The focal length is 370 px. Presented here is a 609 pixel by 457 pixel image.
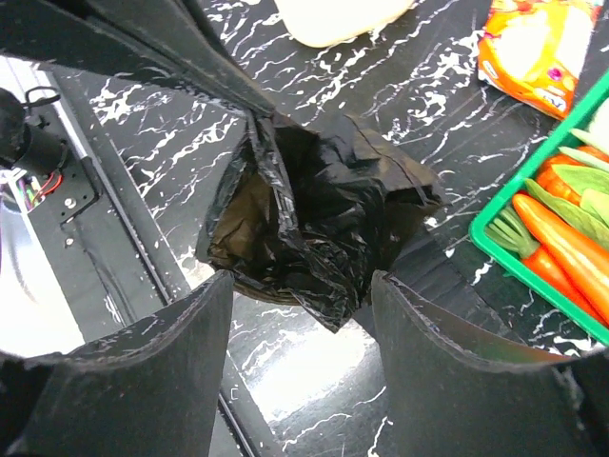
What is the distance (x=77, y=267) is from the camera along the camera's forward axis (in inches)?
19.99

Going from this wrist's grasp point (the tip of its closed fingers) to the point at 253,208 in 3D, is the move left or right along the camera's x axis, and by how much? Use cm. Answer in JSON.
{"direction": "left", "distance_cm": 2.3}

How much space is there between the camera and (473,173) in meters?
0.431

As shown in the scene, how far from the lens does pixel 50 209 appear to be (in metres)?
0.528

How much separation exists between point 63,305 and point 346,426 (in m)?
0.406

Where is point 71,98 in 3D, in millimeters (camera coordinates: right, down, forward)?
(-362, -205, 565)

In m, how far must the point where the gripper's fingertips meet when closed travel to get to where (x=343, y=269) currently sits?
0.026

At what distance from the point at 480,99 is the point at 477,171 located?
0.298ft

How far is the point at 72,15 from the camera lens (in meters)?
0.101

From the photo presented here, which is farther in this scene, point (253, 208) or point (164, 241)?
point (164, 241)

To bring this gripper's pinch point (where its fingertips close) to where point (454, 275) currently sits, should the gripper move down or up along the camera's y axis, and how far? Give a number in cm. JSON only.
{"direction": "down", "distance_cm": 2.9}

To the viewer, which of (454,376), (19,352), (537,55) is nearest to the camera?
(454,376)

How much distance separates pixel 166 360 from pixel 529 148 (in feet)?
1.525

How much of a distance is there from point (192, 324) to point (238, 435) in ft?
1.352

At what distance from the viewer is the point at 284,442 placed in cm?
42.3

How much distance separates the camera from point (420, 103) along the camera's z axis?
0.458 meters

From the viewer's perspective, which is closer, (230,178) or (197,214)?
(230,178)

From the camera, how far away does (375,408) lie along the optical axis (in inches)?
16.14

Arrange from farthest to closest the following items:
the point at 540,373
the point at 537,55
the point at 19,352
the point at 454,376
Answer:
the point at 19,352 → the point at 537,55 → the point at 454,376 → the point at 540,373

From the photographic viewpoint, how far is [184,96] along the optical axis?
0.525 meters

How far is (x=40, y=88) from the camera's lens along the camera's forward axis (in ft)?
1.833

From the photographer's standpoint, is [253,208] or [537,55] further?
[537,55]

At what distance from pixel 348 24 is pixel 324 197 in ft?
1.249

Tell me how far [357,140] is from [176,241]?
375 millimetres

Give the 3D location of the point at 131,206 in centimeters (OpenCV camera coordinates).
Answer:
(-24.5, -3.7, 51.5)

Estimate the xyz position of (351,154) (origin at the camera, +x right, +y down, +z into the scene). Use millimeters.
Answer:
(20, -36, 174)

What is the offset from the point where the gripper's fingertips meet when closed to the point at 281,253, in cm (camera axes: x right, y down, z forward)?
(-1.1, -0.9, 2.6)
